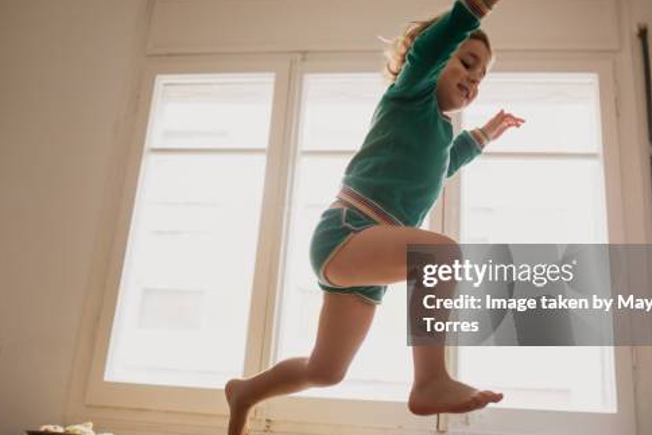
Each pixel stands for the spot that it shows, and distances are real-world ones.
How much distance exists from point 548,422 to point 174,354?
51.4 inches

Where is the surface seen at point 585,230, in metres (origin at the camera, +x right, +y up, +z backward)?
(0.92, -0.05, -2.35)

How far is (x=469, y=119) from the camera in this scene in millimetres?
2516

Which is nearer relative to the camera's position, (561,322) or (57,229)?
(561,322)

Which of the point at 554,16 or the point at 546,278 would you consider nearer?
the point at 546,278

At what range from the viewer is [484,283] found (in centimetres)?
209

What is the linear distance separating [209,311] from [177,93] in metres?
0.94

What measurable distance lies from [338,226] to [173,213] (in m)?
1.38

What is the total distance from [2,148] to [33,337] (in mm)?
823

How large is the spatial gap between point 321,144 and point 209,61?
24.0 inches

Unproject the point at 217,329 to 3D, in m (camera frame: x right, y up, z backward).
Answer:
(-0.39, -0.41, -2.43)

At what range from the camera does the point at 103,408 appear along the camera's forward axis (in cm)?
234

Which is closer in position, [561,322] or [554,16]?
[561,322]

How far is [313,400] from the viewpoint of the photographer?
2251 millimetres

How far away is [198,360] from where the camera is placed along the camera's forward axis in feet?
7.88

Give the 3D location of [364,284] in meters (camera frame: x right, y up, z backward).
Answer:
(0.08, -0.13, -1.33)

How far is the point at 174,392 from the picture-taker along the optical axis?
2.32 metres

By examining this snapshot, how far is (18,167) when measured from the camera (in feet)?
8.91

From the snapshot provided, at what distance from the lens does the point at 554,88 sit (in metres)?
2.54

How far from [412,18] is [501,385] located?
1457 millimetres

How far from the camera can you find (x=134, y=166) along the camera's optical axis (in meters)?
2.62
